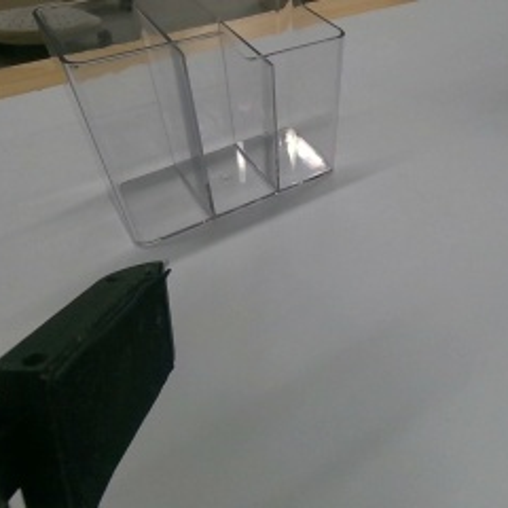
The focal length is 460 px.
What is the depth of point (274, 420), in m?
0.184
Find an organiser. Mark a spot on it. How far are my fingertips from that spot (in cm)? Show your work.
Where the fingertips would meet: pixel (363, 284), depth ≈ 11.4 cm
Organiser: pixel (206, 89), depth ≈ 20.1 cm
Forward = object depth - fingertip depth = 20.1 - 11.4 = 8.7 cm
Right of the fingertips ≈ -6.2 cm
Down from the fingertips ≈ -8.0 cm
Distance = sqrt(forward^2 + right^2 + down^2) = sqrt(8.7^2 + (-6.2)^2 + (-8.0)^2) = 13.3 cm
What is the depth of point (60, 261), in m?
0.234
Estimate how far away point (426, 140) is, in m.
0.316
